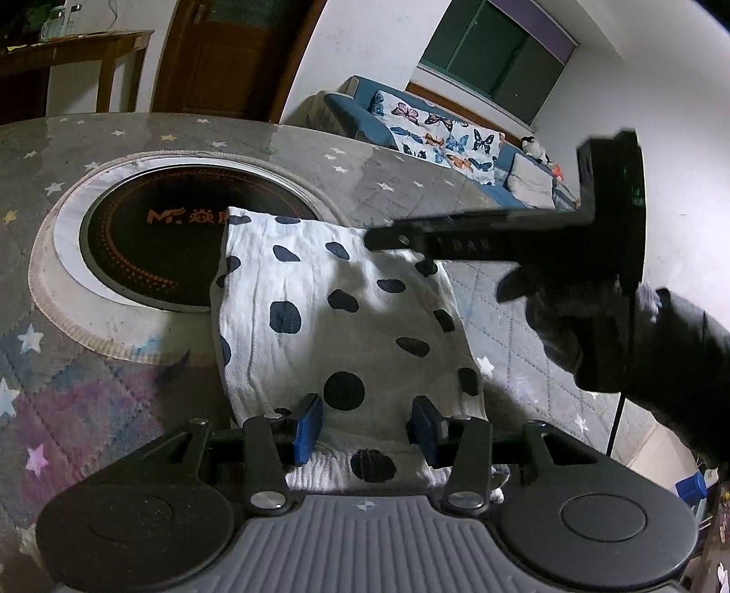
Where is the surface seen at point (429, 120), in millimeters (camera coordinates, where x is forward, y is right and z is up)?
(2084, 438, 1415)

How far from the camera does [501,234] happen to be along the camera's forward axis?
0.174 metres

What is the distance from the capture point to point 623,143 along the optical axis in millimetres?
123

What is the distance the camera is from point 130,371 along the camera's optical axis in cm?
15.5

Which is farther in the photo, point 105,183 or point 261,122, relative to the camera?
point 261,122

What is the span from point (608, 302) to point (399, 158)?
575 mm

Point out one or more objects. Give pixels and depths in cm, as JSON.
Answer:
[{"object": "round black cooktop", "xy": [174, 237], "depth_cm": 24.3}, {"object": "grey star-patterned counter", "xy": [456, 201], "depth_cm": 58.6}]

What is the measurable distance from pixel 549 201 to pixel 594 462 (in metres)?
3.388

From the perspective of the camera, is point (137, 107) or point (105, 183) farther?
point (137, 107)

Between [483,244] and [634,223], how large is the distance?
3.63 inches

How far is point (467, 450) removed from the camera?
0.080 meters

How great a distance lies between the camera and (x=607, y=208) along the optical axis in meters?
0.146

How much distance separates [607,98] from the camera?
2.284 meters

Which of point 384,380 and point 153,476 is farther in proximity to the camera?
point 384,380

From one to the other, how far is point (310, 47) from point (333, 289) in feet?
7.464

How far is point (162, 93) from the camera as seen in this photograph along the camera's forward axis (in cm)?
152.0

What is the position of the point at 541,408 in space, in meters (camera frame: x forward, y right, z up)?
(0.272, 0.158, -0.082)

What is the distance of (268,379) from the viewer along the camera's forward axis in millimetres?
159
